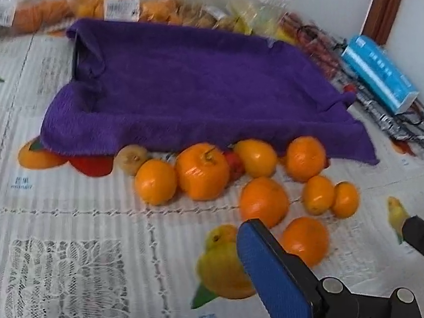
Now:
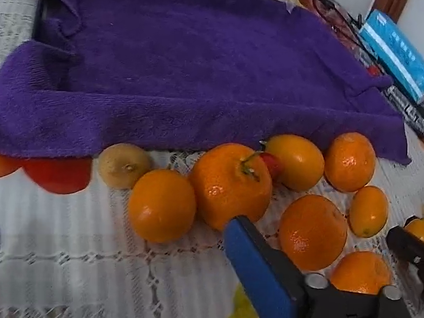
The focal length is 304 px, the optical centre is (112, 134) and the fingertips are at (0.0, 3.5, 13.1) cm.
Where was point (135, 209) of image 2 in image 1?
[138, 183]
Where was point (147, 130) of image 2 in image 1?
[148, 137]
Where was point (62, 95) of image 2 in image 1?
[94, 115]
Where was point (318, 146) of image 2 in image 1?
[275, 147]
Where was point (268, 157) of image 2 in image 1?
[232, 154]
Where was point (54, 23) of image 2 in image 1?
[86, 68]
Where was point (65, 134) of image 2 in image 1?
[97, 140]
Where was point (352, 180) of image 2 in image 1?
[304, 170]
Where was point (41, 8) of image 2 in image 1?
[76, 57]
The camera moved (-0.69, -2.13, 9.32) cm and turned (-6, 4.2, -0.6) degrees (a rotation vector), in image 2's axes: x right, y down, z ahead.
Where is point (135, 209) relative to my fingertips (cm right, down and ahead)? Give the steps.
Same point in image 1: (138, 183)
Lens distortion: small
Corrected for the turn = (138, 183) rotated by (6, -4.2, 0.6) degrees = (115, 151)
Disparity in y = 151 - 209 = -58 px
Pixels from centre = 151 - 134 = 17 px
Depth = (focal length * move down - pixels from centre * move ahead) / disparity = (304 * (-2.13) - 17 * 9.32) / (-58) = (-647.52 - 158.44) / (-58) = -805.96 / (-58) = 13.9 cm
Right of the camera = (x - centre x) * depth / focal length = (135 - 112) * 13.9 / 304 = 1.1 cm
Down from the camera = (y - centre y) * depth / focal length = (209 - 134) * 13.9 / 304 = 3.4 cm
From the fingertips = (right, down, depth) - fingertips = (1.1, 3.4, 13.9) - (0.0, 3.5, 13.1) = (1.1, -0.1, 0.8) cm
Would closing now pinch that exact spot? maybe
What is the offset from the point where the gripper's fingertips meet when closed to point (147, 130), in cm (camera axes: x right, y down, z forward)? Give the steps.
Same point in image 1: (148, 137)
Lens distortion: small
Corrected for the turn = (148, 137) rotated by (6, -4.2, 0.6) degrees = (126, 105)
Disparity in y = 105 - 130 = -25 px
Pixels from centre = 105 - 134 = -29 px
Depth = (focal length * move down - pixels from centre * move ahead) / disparity = (304 * (-2.13) - (-29) * 9.32) / (-25) = (-647.52 - (-270.28)) / (-25) = -377.24 / (-25) = 15.1 cm
Right of the camera = (x - centre x) * depth / focal length = (147 - 112) * 15.1 / 304 = 1.7 cm
Down from the camera = (y - centre y) * depth / focal length = (130 - 134) * 15.1 / 304 = -0.2 cm
From the fingertips = (right, down, depth) - fingertips = (1.7, -0.2, 15.1) - (0.0, 3.5, 13.1) = (1.7, -3.7, 2.0) cm
Would closing now pinch that exact spot? no
